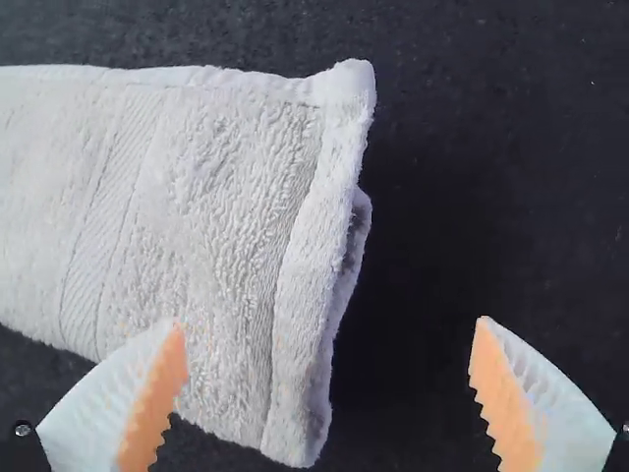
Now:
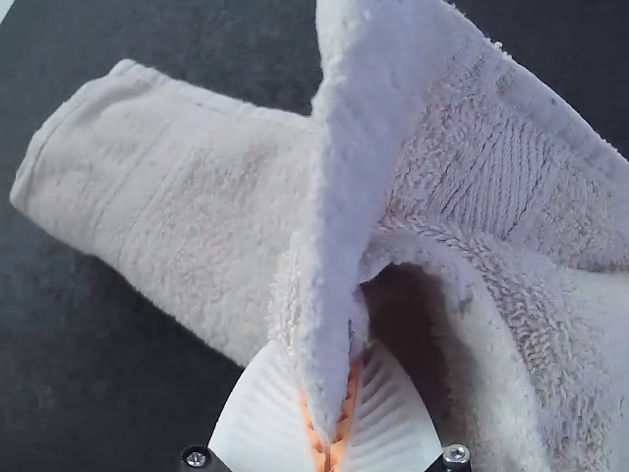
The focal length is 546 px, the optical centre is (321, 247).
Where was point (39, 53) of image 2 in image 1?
out of view
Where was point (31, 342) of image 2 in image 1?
out of view
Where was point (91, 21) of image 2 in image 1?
out of view
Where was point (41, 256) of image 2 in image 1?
out of view
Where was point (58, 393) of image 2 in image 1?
out of view
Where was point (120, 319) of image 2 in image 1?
out of view
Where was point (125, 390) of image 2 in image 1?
out of view
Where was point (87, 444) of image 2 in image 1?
out of view
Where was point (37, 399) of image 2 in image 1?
out of view
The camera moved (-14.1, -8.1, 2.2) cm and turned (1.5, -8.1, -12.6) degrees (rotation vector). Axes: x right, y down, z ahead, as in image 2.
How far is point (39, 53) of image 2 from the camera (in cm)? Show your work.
Same point in image 1: out of view, so can't triangulate
Estimated depth ≈ 36.8 cm
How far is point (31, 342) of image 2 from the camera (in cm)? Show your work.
Same point in image 1: out of view, so can't triangulate
Estimated depth ≈ 29.3 cm
